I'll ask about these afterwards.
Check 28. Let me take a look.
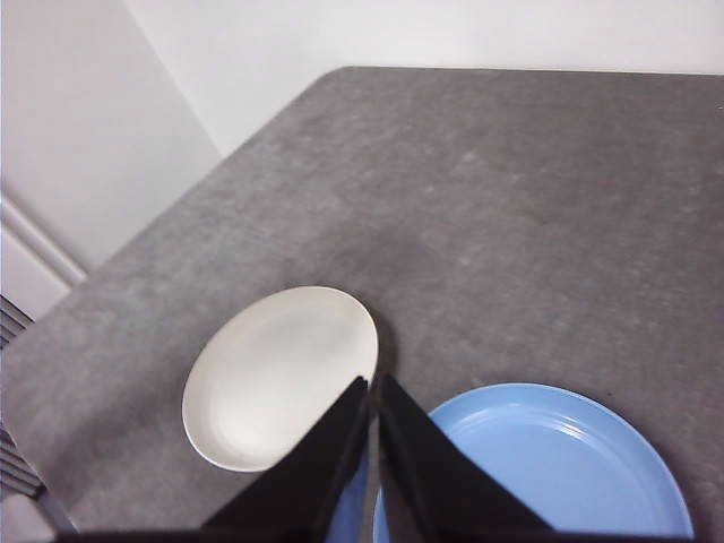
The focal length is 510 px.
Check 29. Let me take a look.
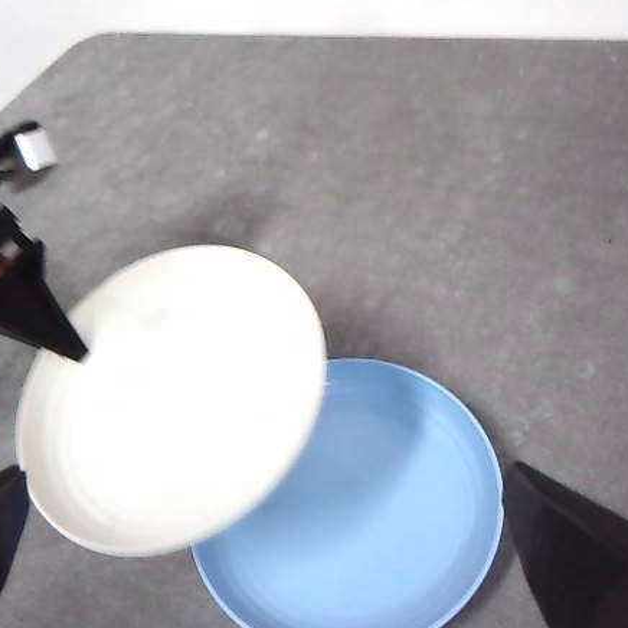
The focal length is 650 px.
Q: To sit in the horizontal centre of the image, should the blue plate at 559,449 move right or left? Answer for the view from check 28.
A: left
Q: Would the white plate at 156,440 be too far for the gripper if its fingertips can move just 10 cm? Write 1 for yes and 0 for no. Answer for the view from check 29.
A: 1
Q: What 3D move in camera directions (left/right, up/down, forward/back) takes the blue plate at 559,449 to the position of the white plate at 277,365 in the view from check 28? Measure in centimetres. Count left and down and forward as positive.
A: [23.2, -3.4, 14.8]
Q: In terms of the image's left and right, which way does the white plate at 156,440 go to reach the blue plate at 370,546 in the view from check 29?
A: right
